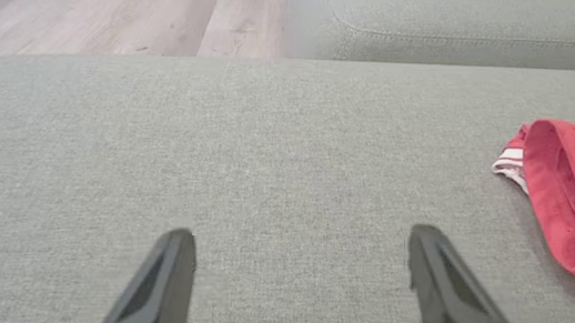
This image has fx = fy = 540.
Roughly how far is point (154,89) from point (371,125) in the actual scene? About 16.6 cm
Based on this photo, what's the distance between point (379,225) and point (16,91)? About 29.9 cm
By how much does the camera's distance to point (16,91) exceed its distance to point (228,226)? About 14.1 cm
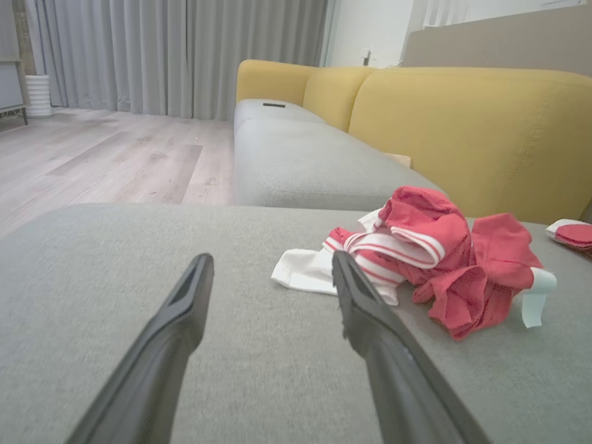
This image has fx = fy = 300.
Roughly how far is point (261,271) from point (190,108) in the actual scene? About 373.7 cm
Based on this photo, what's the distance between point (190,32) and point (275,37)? About 93.6 cm
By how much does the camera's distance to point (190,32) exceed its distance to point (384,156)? About 210.7 cm
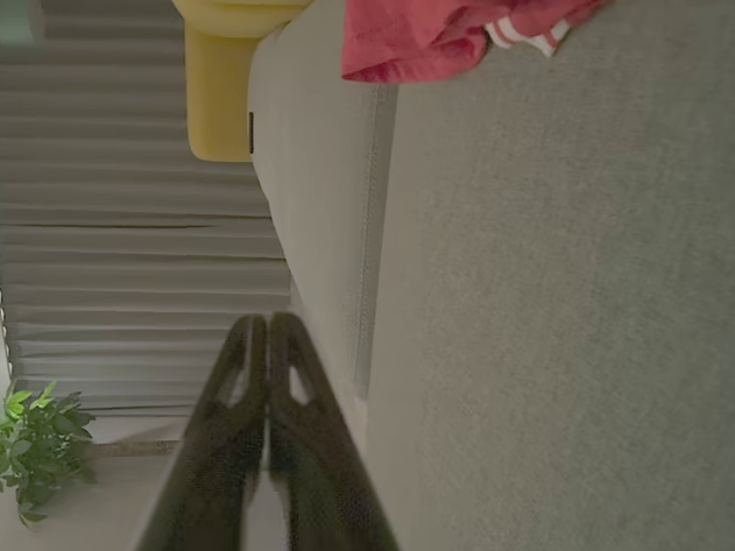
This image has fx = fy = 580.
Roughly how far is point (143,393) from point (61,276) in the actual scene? About 109.5 cm
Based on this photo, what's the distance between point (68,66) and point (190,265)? About 150.2 cm
